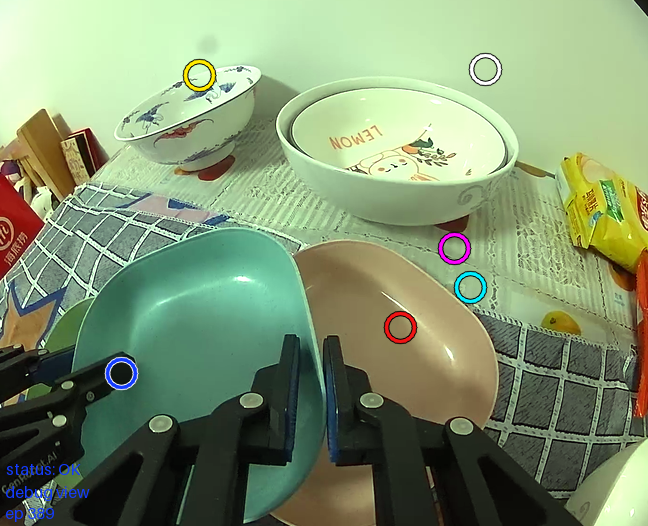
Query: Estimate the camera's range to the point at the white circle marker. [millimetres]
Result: 218 mm
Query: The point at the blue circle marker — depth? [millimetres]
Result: 125 mm
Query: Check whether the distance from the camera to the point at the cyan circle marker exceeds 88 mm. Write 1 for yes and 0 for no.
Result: 1
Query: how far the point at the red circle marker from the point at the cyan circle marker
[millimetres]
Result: 58 mm
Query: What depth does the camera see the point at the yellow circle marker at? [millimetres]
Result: 312 mm
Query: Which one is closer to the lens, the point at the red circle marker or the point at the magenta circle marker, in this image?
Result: the point at the red circle marker
